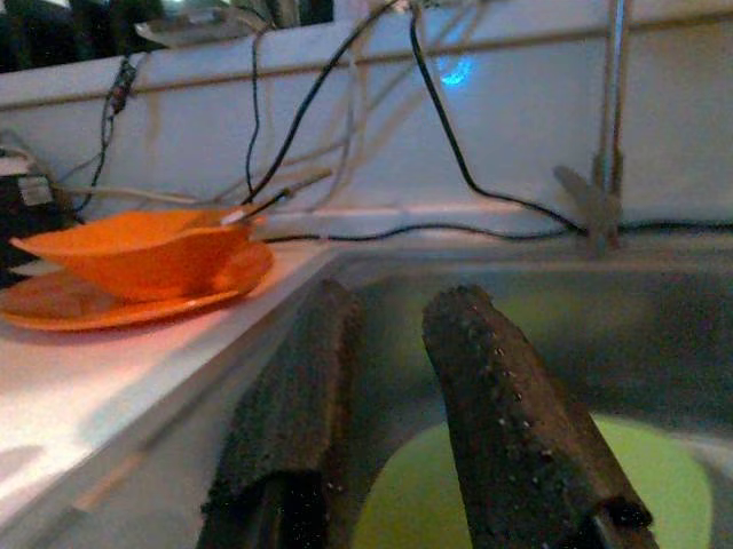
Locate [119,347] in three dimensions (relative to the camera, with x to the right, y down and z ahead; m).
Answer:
(-0.163, 0.051, 0.301)

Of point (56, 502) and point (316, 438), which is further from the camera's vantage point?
point (56, 502)

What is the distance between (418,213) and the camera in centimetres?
52.0

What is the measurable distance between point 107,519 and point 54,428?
0.080 metres

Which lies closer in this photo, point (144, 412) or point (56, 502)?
point (56, 502)

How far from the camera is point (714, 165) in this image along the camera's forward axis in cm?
44.0

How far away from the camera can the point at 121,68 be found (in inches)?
20.88

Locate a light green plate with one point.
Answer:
(643, 491)

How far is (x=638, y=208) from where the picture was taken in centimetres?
46.9

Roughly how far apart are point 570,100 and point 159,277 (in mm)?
404

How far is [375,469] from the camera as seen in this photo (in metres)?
0.387

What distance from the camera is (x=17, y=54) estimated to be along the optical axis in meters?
0.645

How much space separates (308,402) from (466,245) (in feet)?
1.442

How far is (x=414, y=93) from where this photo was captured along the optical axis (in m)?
0.468

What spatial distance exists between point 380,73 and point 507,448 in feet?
1.532

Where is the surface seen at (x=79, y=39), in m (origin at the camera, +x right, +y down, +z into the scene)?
(-0.393, -0.318, 0.625)

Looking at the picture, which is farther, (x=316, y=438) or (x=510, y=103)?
(x=510, y=103)

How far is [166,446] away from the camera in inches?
7.63
